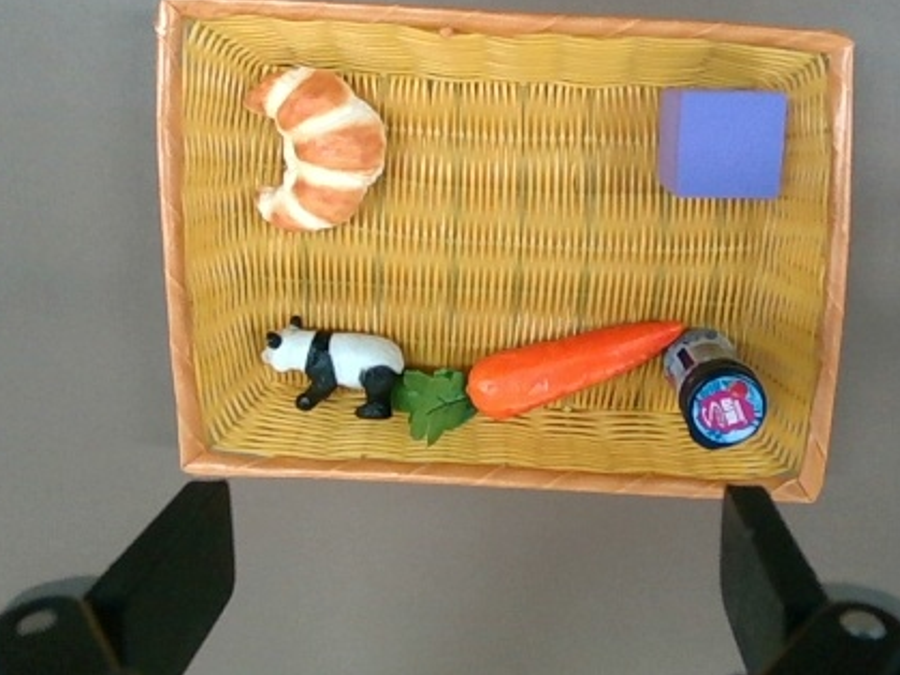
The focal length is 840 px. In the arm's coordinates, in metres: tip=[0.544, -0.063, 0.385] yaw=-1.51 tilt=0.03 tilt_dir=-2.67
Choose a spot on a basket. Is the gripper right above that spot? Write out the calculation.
Basket: pixel (518, 222)
Where the gripper would land: (506, 247)
Gap right in the picture ≈ 0.008 m
Gap up in the picture ≈ 0.016 m
Picture right, in the arm's axes = (cos(yaw), sin(yaw)) = (cos(-1.51), sin(-1.51)) = (0.061, -0.998)
Picture up, in the arm's axes = (-sin(yaw), cos(yaw)) = (0.998, 0.061)
Move = gap right × picture right + gap up × picture up = 0.008 × (0.061, -0.998) + 0.016 × (0.998, 0.061) = (0.016, -0.007) m
Goal = tip + move = (0.544, -0.063) + (0.016, -0.007) = (0.560, -0.070) m
Distance to move = √(0.016² + (-0.007)²) = 0.017 m
Lined up (within 0.02 m)? 0.017 < 0.02, so yes
